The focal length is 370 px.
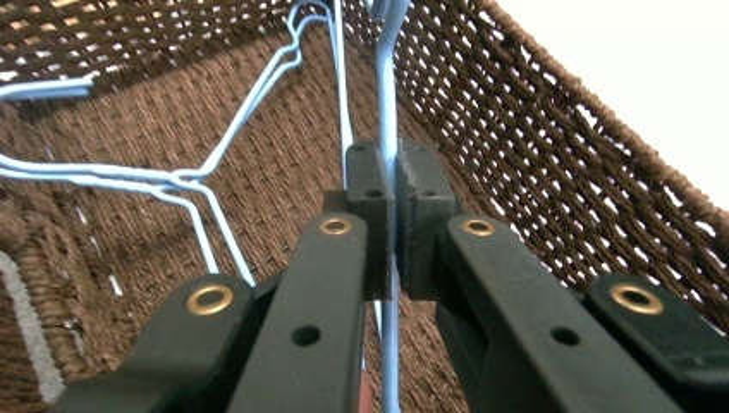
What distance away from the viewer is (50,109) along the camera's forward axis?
0.259 metres

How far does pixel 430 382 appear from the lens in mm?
220

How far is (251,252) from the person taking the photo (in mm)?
239

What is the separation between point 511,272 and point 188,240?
0.219m

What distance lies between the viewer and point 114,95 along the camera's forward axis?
0.895 feet

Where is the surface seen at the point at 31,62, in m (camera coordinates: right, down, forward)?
(-0.215, -0.093, 0.239)

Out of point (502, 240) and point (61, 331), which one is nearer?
point (502, 240)

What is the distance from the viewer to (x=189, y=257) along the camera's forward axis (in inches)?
9.12

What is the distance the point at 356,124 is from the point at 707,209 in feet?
0.715

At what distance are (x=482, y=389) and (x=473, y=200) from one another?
9.00 inches

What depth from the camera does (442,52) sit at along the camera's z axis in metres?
0.252

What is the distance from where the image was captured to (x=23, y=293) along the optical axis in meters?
0.153

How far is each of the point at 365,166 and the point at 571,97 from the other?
0.143 metres

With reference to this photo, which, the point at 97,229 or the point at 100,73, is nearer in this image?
the point at 97,229

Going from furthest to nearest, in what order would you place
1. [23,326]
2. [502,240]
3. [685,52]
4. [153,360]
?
[685,52]
[23,326]
[502,240]
[153,360]

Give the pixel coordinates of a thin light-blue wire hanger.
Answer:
(391,104)

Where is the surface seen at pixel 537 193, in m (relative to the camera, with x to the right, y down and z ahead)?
(0.111, -0.008, 0.239)

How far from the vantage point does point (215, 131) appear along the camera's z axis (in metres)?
0.274
